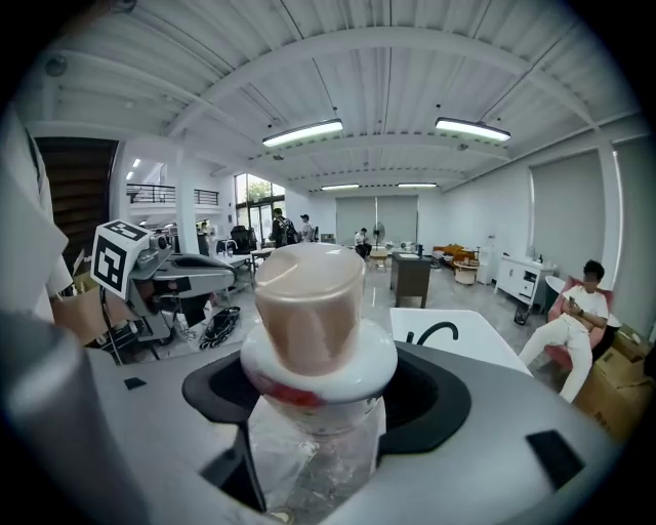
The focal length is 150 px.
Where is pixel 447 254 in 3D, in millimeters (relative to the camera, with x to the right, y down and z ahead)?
(3803, -280, 4190)

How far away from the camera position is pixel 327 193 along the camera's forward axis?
18.421 feet

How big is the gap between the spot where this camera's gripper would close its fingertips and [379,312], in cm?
230.8

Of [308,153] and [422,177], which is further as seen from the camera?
[422,177]

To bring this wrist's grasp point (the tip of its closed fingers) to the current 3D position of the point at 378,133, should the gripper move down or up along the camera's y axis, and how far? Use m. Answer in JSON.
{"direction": "up", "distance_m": 2.291}

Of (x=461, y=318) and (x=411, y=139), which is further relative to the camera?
(x=411, y=139)

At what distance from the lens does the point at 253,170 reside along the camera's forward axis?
3.109 metres

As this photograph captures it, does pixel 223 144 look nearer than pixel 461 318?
No

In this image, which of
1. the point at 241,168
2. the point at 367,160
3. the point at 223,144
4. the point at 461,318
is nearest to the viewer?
the point at 461,318

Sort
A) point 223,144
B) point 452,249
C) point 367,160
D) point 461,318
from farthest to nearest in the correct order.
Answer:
point 452,249 → point 367,160 → point 223,144 → point 461,318

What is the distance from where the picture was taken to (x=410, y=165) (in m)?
3.396

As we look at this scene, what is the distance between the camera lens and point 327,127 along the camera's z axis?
1.584 metres

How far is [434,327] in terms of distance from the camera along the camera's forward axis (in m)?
0.467

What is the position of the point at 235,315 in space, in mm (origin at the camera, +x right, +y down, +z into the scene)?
(-1248, 702, 1868)

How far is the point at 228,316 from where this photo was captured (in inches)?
69.88

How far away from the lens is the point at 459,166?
291.6cm

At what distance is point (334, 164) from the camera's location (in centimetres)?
355.8

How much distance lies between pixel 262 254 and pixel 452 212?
600.1 centimetres

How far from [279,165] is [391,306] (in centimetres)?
394.6

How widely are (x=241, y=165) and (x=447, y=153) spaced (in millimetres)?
4381

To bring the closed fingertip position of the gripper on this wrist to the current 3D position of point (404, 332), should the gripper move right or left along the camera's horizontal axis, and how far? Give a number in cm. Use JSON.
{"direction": "right", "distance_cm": 49.5}

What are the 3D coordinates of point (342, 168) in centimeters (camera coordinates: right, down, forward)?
(42.6, -260.0, 384.3)

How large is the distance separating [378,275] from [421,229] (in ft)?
9.971

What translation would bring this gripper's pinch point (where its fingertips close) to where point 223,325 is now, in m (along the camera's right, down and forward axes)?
(-1.298, 0.730, 1.565)

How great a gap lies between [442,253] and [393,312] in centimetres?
475.8

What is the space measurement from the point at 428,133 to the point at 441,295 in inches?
113.64

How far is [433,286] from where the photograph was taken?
2.871 m
